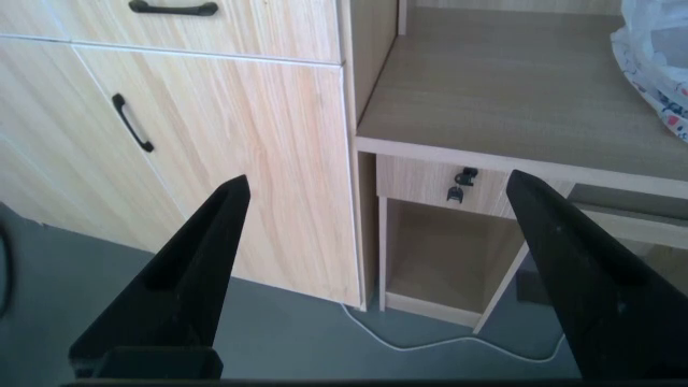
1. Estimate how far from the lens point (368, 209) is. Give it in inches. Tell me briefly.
Point (368, 209) appears at a camera distance of 25.9 in.
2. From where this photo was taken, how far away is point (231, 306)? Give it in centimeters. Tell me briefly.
Measured from the camera, point (231, 306) is 98.5 cm away.
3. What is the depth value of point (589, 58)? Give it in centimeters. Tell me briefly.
From where the picture was taken, point (589, 58) is about 57.8 cm away.
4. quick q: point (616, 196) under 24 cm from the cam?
nope
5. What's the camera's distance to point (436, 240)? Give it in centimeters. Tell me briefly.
The z-distance from the camera to point (436, 240) is 96.3 cm.
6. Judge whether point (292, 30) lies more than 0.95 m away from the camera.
nope
